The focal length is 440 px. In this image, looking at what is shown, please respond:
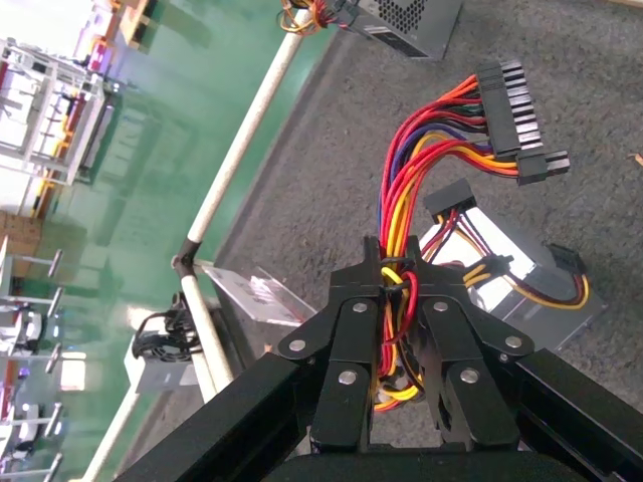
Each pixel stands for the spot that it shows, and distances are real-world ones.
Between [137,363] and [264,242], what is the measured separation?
0.979ft

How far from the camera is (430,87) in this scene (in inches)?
22.88

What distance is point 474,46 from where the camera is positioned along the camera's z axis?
21.09 inches

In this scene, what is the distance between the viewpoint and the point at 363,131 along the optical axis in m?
0.672

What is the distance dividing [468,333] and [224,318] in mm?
793

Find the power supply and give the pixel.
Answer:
(529,290)

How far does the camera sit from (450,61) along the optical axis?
56.3cm

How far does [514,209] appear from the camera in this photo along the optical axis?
44.2 cm

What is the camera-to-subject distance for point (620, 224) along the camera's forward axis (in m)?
0.360

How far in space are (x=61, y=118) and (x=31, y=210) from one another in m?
1.534

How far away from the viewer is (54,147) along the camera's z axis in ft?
23.519

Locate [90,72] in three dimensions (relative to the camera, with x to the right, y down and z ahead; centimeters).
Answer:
(-352.9, -259.6, 709.1)

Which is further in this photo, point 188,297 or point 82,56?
point 82,56

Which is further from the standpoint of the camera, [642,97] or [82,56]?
[82,56]

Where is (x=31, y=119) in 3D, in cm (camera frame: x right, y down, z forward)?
(-429.3, -180.5, 692.9)

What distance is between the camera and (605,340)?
0.350 m

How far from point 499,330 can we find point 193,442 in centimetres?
7.8

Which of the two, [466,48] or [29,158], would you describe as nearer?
[466,48]
